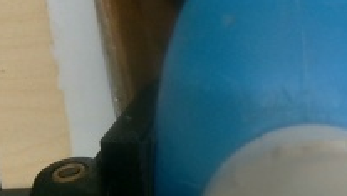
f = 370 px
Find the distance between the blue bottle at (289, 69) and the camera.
Looks like 6.7 centimeters.
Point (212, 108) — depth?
It's about 7.2 centimeters away.
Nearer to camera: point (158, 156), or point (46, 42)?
Point (158, 156), I think.
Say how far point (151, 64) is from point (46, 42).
About 21.8 centimeters apart.
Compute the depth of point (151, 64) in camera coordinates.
Close to 13.5 centimeters.
